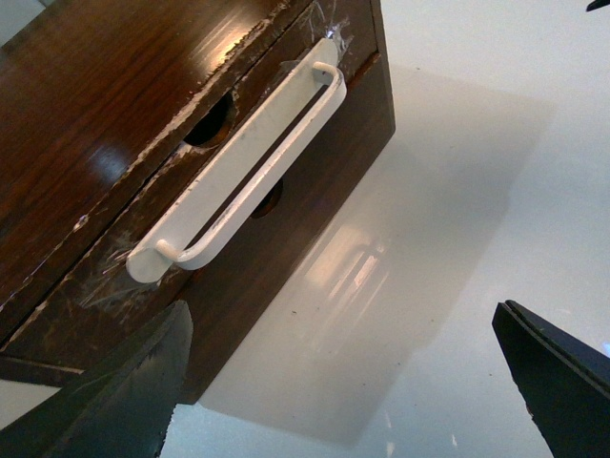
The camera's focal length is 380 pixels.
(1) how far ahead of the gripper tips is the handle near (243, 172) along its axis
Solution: 15.8 cm.
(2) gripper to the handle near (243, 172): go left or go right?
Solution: Left.
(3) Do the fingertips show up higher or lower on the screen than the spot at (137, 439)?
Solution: Higher.
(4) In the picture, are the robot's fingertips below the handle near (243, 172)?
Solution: Yes.
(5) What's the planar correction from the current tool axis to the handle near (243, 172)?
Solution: Left by 4.8 cm, down by 2.0 cm.
